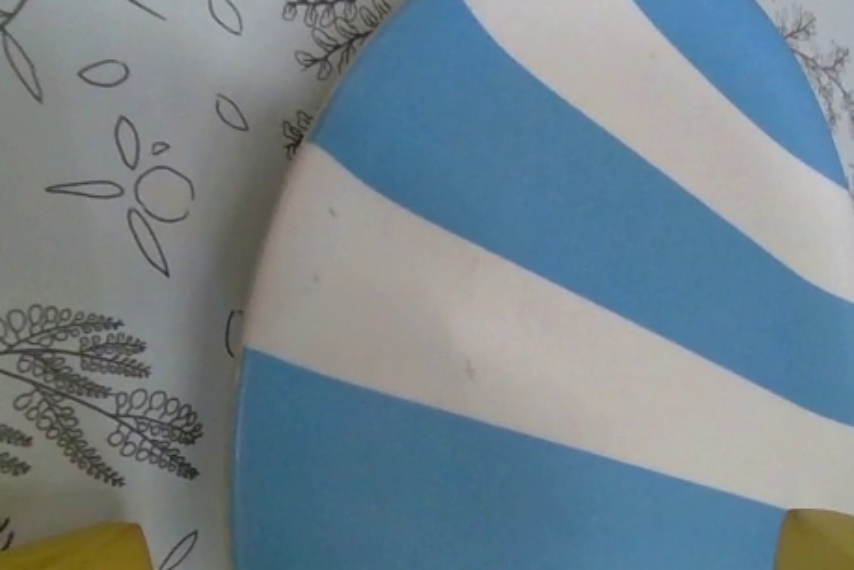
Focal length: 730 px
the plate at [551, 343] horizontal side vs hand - Right
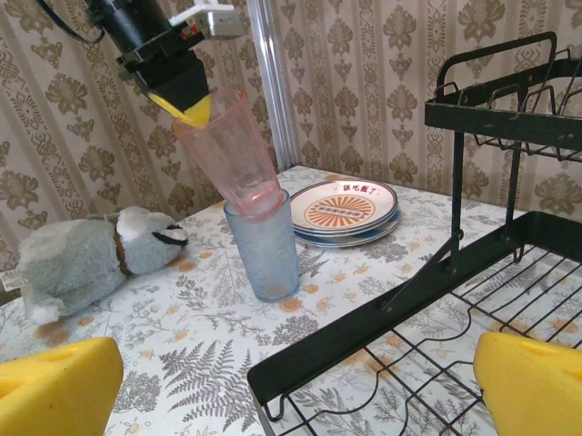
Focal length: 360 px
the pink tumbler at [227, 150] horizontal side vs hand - Left
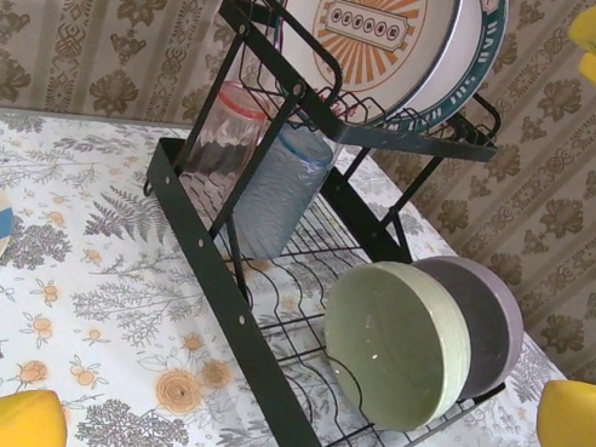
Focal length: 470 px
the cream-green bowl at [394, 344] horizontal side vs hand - Right
